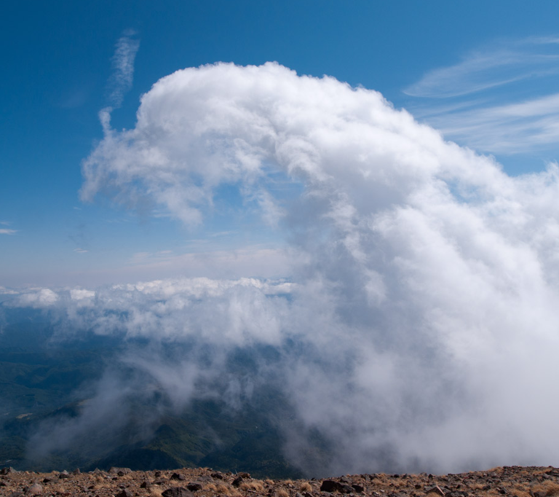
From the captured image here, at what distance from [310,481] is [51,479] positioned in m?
18.3

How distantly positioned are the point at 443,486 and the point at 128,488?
19.1 m

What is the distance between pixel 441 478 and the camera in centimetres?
2443

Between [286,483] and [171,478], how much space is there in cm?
818

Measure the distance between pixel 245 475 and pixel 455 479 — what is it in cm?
1537

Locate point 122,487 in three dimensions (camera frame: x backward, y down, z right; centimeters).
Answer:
(-1866, 1405, -914)

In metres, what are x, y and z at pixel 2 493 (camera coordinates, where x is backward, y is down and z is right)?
(-17.45, 13.45, -15.09)

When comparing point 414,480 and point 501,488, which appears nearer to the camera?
point 501,488

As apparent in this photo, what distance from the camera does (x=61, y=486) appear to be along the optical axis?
19091 mm

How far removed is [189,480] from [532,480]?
23.0 m

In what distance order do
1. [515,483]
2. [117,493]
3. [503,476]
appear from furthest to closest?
[503,476] → [515,483] → [117,493]

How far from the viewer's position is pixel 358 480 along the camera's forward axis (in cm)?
2283

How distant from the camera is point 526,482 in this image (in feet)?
67.5

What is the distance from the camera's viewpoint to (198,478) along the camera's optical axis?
22.4 meters

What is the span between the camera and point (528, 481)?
836 inches

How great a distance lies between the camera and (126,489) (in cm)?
1746

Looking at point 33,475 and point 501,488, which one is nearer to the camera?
point 501,488

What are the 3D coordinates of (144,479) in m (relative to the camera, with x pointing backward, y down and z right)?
(-22.21, 16.15, -9.38)

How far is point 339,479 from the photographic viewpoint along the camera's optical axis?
22215mm

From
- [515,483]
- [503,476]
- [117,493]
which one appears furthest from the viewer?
[503,476]

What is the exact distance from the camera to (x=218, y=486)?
18.3m

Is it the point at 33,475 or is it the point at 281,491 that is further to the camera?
the point at 33,475

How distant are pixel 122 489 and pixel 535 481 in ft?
83.5
